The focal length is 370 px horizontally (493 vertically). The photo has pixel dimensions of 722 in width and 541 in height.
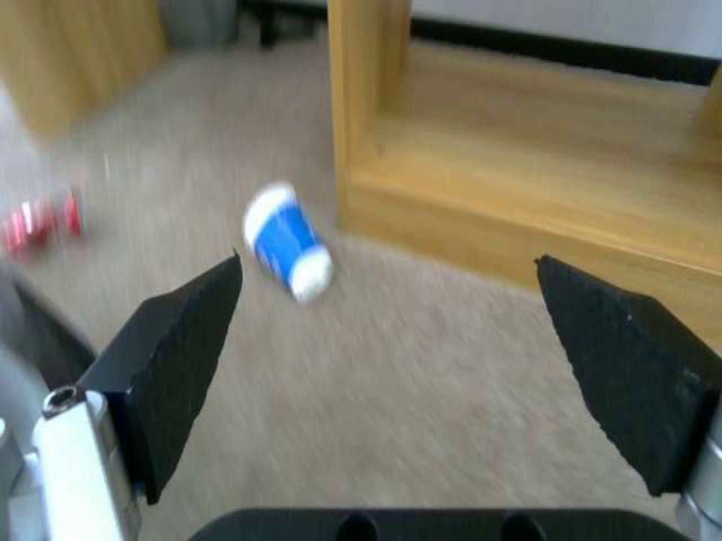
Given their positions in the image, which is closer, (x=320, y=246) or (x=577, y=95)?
(x=320, y=246)

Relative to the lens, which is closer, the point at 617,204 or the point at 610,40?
the point at 617,204

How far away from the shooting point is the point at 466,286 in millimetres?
531

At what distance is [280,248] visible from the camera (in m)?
0.504

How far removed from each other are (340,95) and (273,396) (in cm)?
29.4

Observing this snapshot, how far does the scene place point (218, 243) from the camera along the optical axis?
0.586m

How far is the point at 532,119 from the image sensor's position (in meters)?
0.615

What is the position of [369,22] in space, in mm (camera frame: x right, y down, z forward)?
(11, -256, 504)

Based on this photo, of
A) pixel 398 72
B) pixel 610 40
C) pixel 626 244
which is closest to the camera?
pixel 626 244

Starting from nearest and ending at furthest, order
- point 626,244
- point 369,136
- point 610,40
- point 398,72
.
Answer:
1. point 626,244
2. point 369,136
3. point 398,72
4. point 610,40

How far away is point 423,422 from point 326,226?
0.291 metres

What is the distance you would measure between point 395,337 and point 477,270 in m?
0.149

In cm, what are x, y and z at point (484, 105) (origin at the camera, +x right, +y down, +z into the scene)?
(21.7, -21.6, 64.1)

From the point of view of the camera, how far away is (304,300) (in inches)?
20.47

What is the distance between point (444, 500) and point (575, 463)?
5.94 inches

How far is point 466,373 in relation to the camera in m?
0.455

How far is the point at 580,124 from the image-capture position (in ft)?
2.000

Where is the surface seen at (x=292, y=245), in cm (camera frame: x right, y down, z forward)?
(-9.4, -2.5, 50.1)

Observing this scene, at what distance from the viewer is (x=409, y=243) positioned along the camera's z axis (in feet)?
1.810

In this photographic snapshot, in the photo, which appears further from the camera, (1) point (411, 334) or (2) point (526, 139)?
(2) point (526, 139)

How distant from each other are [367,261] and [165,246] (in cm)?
32.5

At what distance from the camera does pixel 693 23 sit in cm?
81.2

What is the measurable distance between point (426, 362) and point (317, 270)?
173 millimetres
